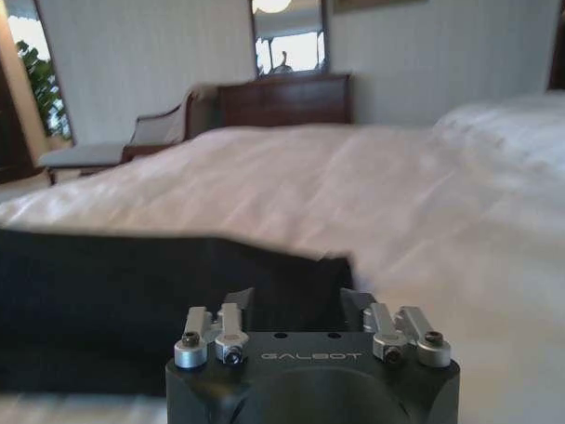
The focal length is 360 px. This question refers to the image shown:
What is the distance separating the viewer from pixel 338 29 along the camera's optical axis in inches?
127.40

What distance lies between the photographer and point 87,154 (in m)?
3.433

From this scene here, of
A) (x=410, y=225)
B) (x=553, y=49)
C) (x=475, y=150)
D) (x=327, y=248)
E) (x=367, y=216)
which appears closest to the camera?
(x=327, y=248)

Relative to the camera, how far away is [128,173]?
969mm

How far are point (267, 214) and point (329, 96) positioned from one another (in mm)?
2620

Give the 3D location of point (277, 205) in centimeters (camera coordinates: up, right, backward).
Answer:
(0.9, -0.8, -59.7)

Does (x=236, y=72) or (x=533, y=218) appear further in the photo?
(x=236, y=72)

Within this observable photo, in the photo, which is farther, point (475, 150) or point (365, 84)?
point (365, 84)

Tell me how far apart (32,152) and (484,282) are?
554.4cm

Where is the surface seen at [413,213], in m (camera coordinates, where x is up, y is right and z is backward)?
(-0.002, 0.185, -0.511)

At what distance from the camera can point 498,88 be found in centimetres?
309.1

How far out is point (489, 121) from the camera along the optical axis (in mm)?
1006

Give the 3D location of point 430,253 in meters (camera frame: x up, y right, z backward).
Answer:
(-0.041, 0.148, -0.362)

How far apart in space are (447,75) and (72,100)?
3.932 metres

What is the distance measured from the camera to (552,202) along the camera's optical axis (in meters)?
0.488

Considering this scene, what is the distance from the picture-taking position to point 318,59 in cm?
332.3

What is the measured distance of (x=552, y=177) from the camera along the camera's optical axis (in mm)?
600

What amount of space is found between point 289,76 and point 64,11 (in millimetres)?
2612

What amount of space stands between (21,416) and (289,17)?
140.96 inches

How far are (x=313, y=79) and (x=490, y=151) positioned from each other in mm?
2346

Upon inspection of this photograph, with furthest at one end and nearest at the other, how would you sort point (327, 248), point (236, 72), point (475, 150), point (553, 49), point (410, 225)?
point (236, 72)
point (553, 49)
point (475, 150)
point (410, 225)
point (327, 248)

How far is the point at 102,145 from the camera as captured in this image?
3.870 m

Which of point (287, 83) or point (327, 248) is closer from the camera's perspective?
point (327, 248)
